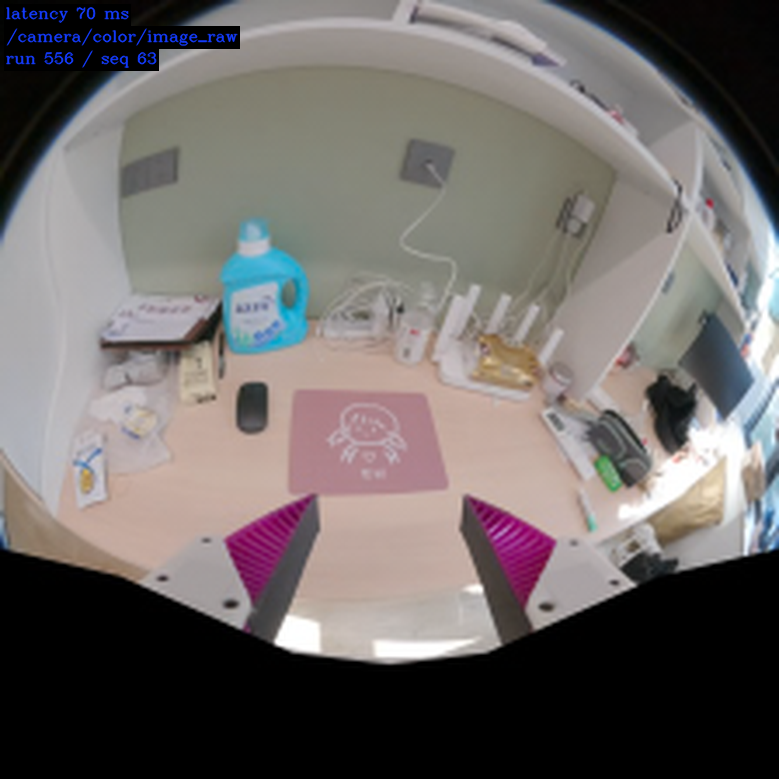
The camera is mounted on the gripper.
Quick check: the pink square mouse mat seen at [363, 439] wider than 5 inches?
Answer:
yes
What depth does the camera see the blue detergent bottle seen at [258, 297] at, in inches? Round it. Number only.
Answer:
20
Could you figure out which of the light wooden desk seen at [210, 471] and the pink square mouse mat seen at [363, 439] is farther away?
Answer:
pink square mouse mat
